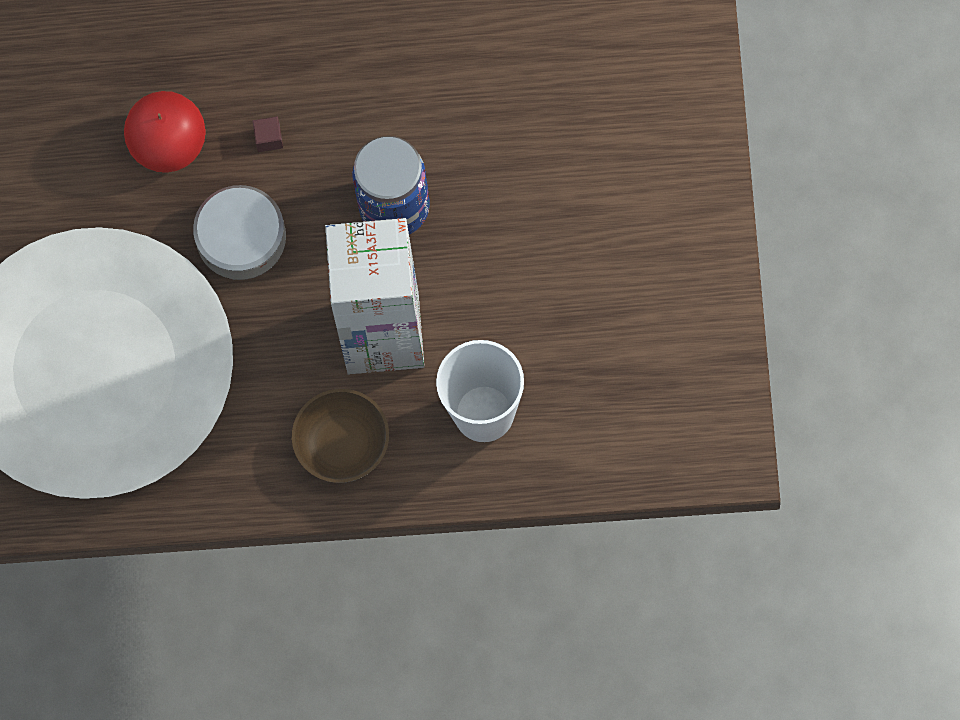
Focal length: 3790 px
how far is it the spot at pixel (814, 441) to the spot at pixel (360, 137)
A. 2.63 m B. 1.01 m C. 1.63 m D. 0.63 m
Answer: B
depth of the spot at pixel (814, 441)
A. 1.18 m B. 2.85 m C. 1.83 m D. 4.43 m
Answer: D
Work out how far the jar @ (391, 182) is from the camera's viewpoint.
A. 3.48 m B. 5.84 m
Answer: A
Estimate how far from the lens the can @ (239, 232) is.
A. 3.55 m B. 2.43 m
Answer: A
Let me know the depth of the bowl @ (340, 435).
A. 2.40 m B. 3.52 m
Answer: B
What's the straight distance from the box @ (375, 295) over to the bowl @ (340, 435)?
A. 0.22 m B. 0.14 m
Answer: A
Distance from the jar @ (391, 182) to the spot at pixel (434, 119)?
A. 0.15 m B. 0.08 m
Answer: A
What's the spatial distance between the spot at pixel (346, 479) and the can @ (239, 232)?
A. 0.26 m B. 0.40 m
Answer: A
